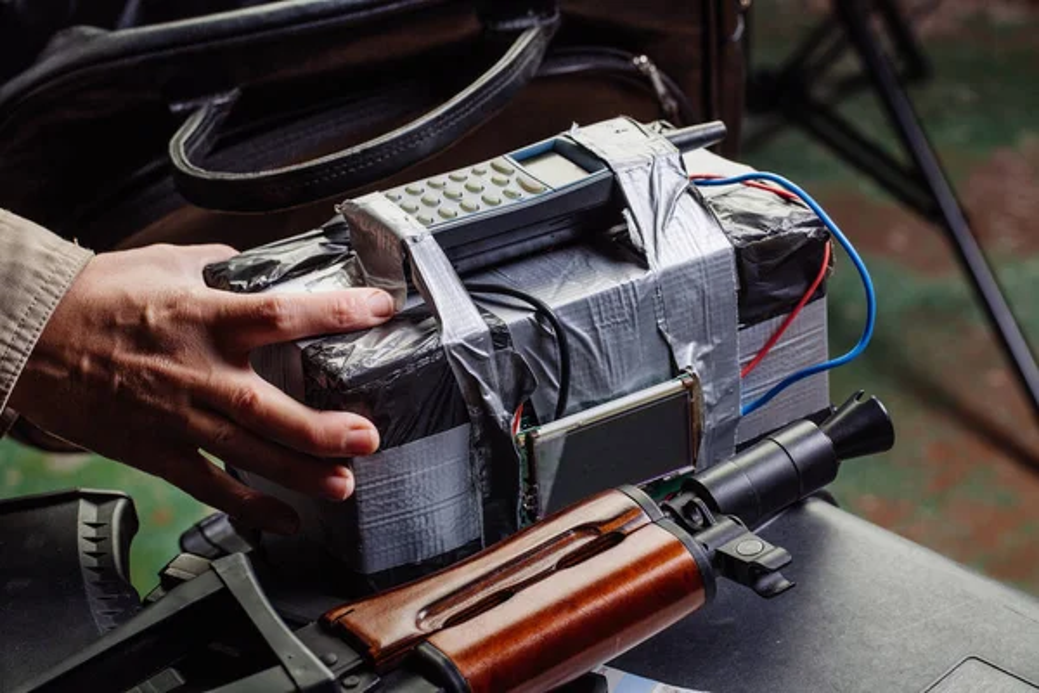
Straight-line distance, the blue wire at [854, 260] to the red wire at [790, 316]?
Approx. 4.1 cm.
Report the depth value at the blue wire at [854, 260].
Approx. 91.8 cm.
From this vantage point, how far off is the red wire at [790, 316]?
Approx. 92.6 cm.
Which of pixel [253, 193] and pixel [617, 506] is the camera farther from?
Pixel [253, 193].
